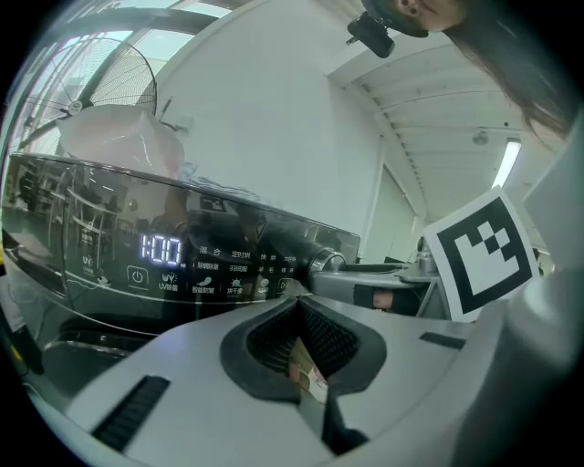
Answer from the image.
Prompt: Could you work out the distance between the spot at (328, 138) and the spot at (243, 299)?
[1] 134.5 cm
[2] 196.7 cm
[3] 287.5 cm
[4] 420.2 cm
Response: [1]

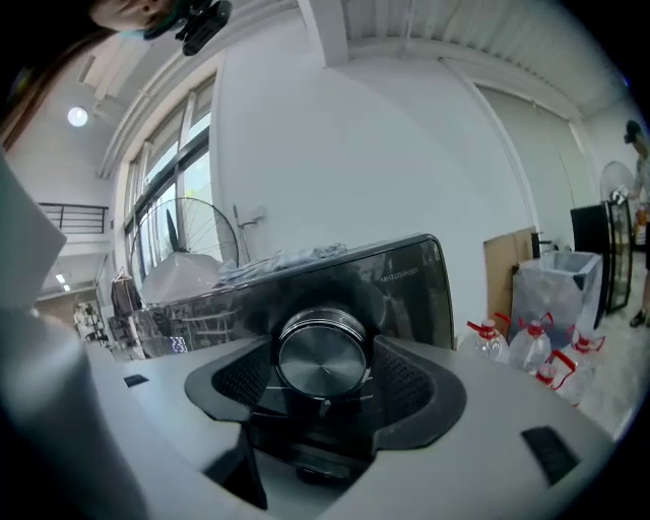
Prompt: Could you work out the distance between the glossy black washing machine @ (412, 284) and the round brushed-metal dial @ (321, 355)?
[1] 8.8 cm
[2] 52.6 cm
[3] 15.9 cm
[4] 29.0 cm
Response: [1]

